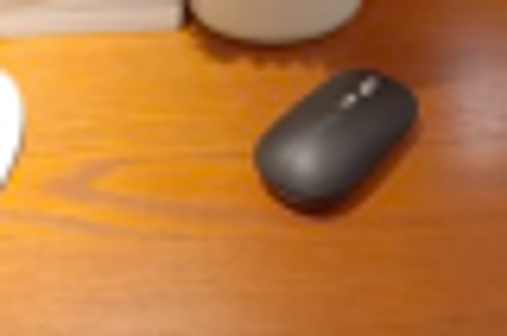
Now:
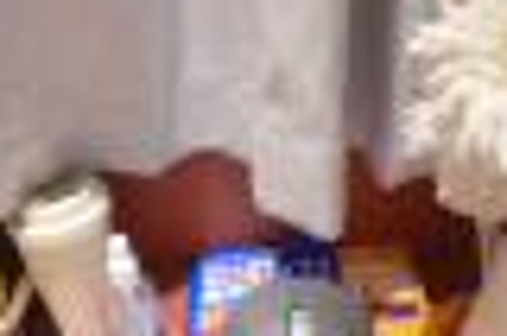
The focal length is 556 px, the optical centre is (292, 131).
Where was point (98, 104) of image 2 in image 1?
out of view
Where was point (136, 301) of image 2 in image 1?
out of view
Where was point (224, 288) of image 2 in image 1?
out of view
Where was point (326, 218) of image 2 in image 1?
out of view
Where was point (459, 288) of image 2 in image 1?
out of view
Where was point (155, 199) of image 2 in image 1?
out of view
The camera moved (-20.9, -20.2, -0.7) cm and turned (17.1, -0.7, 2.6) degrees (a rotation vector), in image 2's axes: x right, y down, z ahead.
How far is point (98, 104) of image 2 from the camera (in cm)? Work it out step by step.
Match in image 1: out of view, so can't triangulate
Estimated depth ≈ 40.7 cm
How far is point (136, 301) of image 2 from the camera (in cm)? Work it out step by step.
Match in image 1: out of view, so can't triangulate
Estimated depth ≈ 41.3 cm
